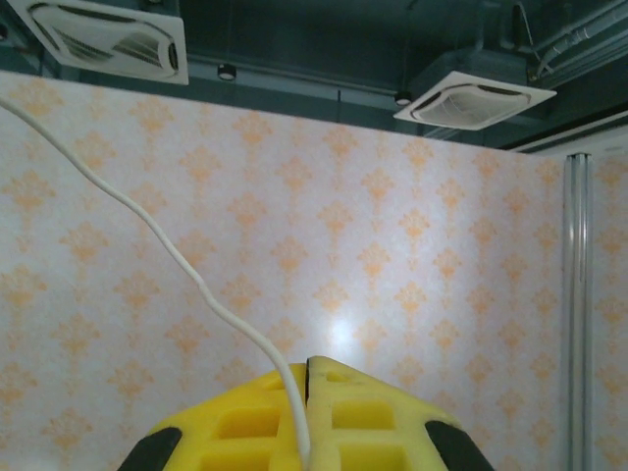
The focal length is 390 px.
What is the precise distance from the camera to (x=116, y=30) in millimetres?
2320

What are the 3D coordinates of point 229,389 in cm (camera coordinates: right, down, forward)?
(-11.8, 22.4, 56.5)

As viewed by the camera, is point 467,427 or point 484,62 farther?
point 484,62

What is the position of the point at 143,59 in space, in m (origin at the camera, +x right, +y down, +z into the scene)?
(-1.136, -1.215, 2.626)

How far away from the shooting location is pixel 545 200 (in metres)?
0.736

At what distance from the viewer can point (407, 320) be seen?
2.137ft

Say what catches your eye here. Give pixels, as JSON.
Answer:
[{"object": "white cable", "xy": [201, 285]}]

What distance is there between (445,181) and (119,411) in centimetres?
62.4

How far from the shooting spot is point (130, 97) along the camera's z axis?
0.539 metres

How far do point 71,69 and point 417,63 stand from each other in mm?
2947

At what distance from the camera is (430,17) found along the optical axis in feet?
9.727

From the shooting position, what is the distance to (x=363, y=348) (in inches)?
24.70

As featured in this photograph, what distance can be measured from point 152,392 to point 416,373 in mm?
417

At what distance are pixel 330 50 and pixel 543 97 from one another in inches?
68.33

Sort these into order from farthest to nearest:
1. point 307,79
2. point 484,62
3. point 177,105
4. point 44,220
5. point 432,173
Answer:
1. point 307,79
2. point 484,62
3. point 432,173
4. point 177,105
5. point 44,220

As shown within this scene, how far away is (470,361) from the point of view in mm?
681

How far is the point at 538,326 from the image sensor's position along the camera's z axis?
0.722 meters

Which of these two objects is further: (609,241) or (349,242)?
(609,241)
